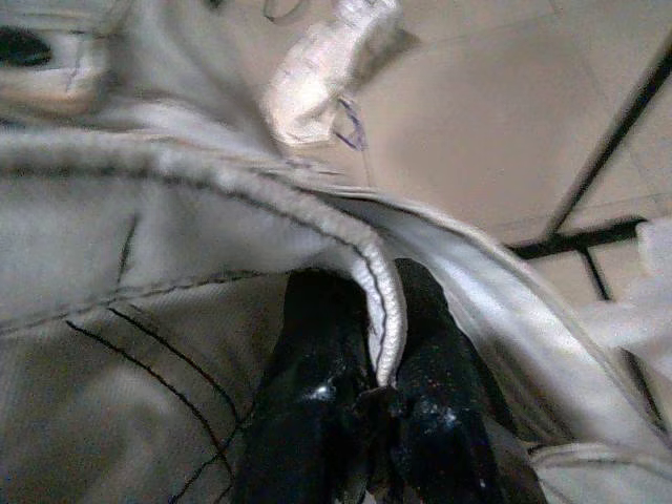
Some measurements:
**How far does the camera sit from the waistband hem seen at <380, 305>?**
6.1 centimetres

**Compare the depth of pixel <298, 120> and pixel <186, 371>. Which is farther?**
pixel <298, 120>

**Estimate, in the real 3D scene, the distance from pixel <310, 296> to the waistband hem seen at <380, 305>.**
1.1 centimetres

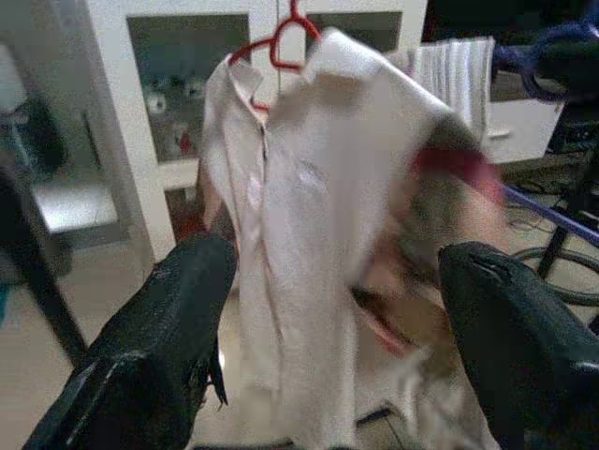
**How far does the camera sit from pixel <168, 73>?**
82.7 centimetres

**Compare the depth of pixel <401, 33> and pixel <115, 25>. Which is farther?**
pixel <401, 33>

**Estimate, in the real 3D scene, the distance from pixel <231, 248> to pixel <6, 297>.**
138.8 centimetres

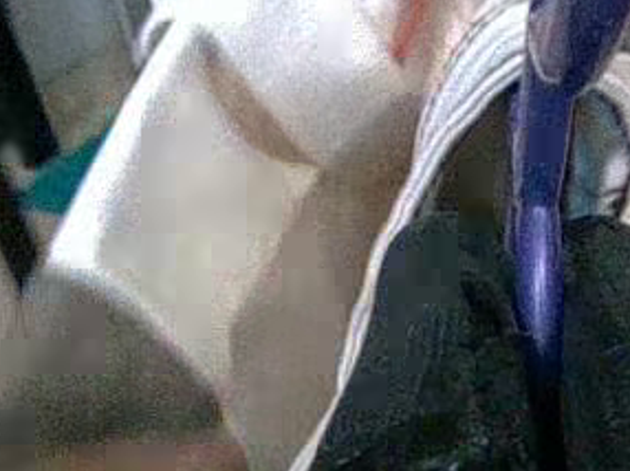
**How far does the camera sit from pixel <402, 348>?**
7.0 centimetres

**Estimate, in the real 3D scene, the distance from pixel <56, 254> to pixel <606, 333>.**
10.3 centimetres

